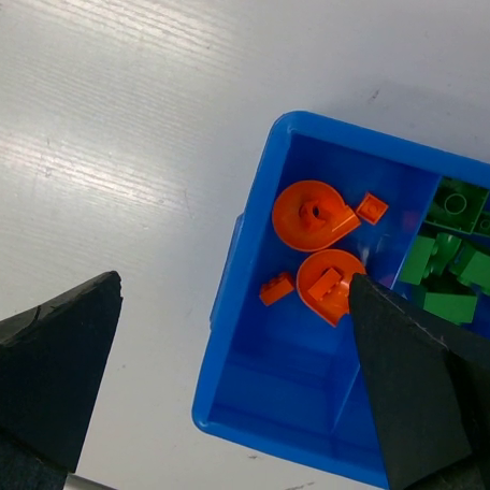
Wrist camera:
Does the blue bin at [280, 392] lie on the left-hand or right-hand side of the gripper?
right
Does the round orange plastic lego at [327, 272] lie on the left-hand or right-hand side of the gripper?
right
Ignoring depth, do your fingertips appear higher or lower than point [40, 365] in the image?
higher
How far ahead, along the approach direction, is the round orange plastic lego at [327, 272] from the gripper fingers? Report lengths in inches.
3.1
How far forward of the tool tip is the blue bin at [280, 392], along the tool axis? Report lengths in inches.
0.8
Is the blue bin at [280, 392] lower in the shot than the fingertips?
yes
